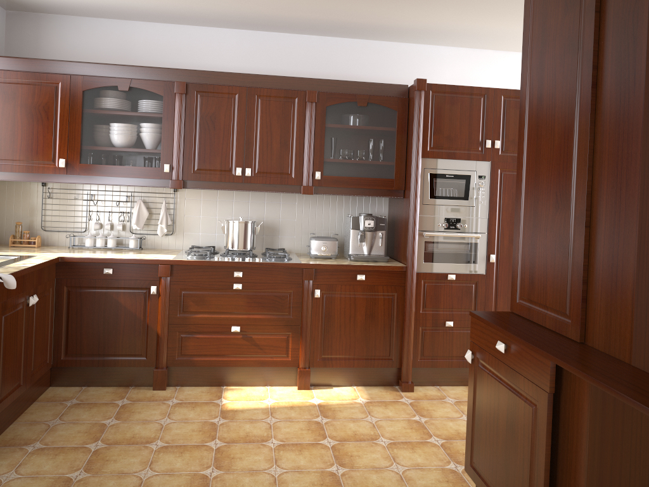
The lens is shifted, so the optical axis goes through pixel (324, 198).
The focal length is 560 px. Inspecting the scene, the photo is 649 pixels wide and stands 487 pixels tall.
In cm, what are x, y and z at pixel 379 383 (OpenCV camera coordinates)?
(37, 123, 372)

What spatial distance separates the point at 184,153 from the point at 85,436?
1724 mm

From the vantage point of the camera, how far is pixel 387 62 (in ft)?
14.0

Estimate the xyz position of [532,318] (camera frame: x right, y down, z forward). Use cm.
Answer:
(80, 46, 217)

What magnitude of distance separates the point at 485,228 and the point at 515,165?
0.47 m

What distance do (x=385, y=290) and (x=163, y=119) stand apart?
1.82 m

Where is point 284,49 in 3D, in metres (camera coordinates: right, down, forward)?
(-0.29, -1.11, 4.17)

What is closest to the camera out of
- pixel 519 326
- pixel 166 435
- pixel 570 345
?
pixel 570 345

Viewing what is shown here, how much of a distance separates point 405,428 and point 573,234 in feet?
5.41

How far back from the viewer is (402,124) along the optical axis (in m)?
3.82

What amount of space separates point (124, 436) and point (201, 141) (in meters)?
1.78

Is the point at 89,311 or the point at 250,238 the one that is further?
the point at 250,238

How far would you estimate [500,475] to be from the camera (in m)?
2.02

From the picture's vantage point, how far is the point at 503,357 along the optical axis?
6.68 feet

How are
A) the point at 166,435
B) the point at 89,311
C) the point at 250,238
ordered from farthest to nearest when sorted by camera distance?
the point at 250,238, the point at 89,311, the point at 166,435

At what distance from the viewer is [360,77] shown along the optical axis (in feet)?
13.9

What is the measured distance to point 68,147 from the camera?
3534 millimetres

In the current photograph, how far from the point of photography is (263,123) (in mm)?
3695

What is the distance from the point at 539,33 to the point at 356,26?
6.28 feet

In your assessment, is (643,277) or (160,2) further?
(160,2)

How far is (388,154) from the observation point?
12.5 feet

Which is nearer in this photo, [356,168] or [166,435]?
[166,435]

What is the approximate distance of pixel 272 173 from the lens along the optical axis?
371 centimetres
